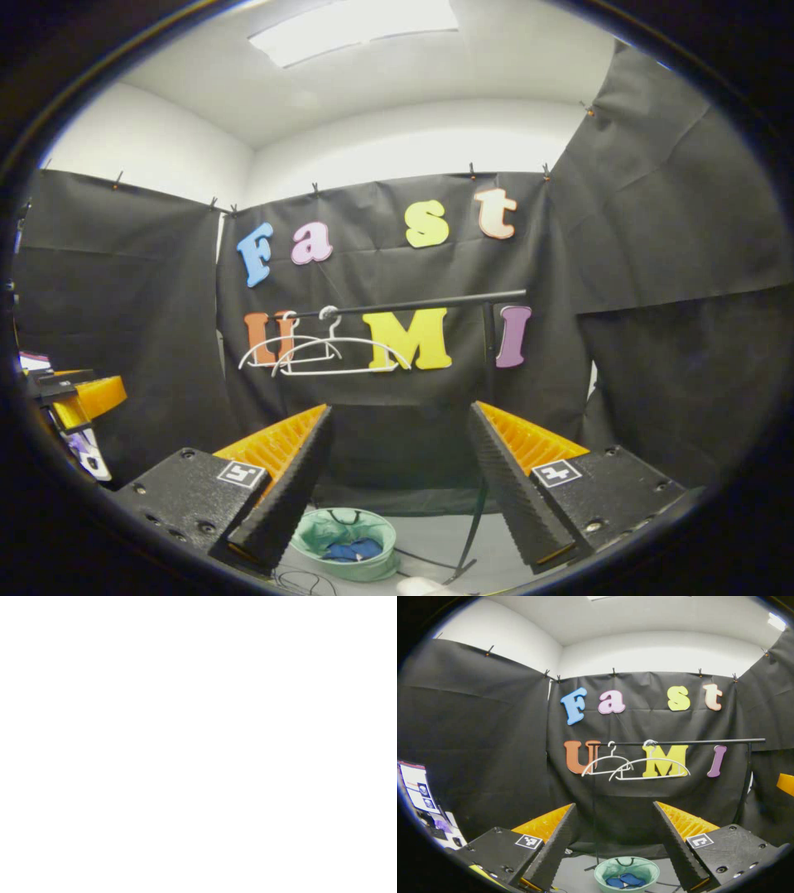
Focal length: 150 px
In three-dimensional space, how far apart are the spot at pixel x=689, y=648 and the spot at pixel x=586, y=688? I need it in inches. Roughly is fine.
Roughly 51 inches
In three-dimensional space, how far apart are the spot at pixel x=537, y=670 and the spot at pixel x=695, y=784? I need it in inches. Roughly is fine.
Roughly 66 inches
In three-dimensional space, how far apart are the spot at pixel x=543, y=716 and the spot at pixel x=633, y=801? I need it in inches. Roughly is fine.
Roughly 42 inches
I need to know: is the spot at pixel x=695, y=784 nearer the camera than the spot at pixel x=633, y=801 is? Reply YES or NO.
YES
